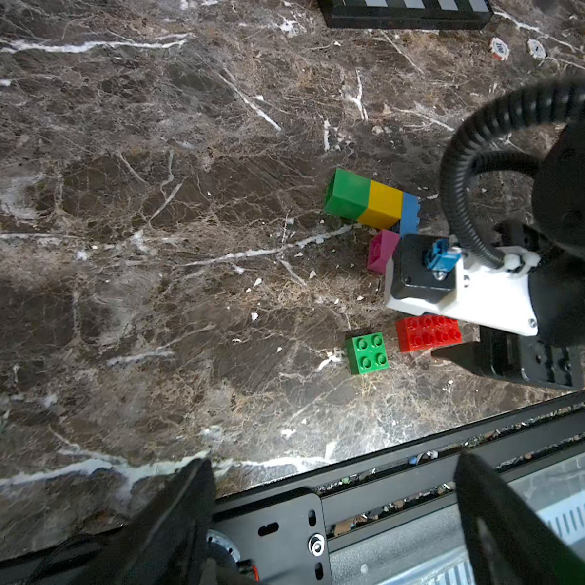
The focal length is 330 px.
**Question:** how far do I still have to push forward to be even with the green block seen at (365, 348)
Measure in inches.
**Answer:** 7.2 inches.

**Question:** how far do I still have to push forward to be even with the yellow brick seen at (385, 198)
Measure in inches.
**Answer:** 11.1 inches.

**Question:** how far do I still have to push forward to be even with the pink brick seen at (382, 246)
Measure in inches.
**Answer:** 9.7 inches.

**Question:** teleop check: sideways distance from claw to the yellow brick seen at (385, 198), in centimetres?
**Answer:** Right 5.8 centimetres.

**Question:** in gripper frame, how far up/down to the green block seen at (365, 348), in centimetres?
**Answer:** Down 9.9 centimetres.

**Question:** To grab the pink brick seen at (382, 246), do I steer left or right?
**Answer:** Right.

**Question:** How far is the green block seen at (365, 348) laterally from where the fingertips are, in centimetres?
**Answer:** Right 3.4 centimetres.

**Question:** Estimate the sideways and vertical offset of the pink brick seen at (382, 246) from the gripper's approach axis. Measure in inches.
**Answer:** Right 2.1 inches, down 1.2 inches.

